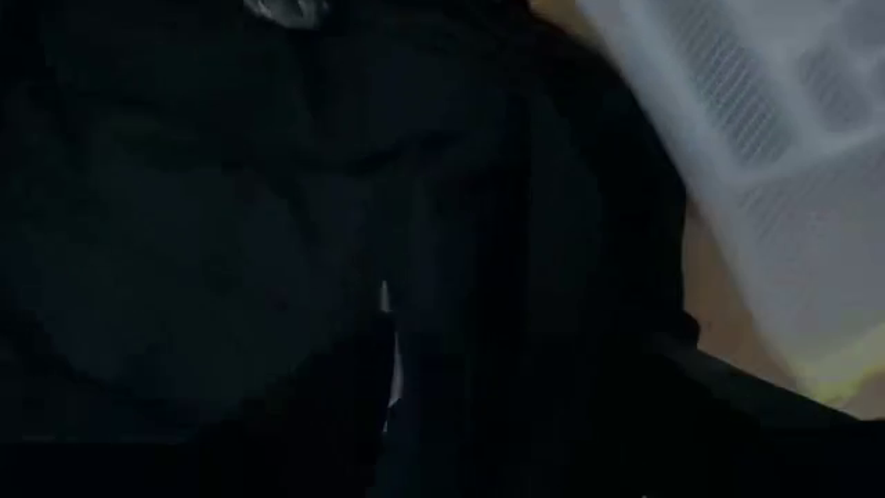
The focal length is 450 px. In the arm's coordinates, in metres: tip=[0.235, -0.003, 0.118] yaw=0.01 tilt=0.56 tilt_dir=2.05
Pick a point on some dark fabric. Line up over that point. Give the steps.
Dark fabric: pixel (209, 208)
Where the gripper would land: (527, 325)
Offset right in the image ≈ -0.170 m
Offset up in the image ≈ 0.064 m
Image right, in the arm's axes = (cos(yaw), sin(yaw)) = (cos(0.01), sin(0.01)) = (1.000, 0.010)
Image up, in the arm's axes = (-sin(yaw), cos(yaw)) = (-0.010, 1.000)
Move = offset right · image right + offset up · image up = -0.170 · (1.000, 0.010) + 0.064 · (-0.010, 1.000) = (-0.171, 0.062) m
Goal = tip + move = (0.235, -0.003) + (-0.171, 0.062) = (0.064, 0.059) m
Distance to move = √((-0.171)² + 0.062²) = 0.182 m
Lined up to begin with (within 0.02 m)? 0.182 ≥ 0.02, so no
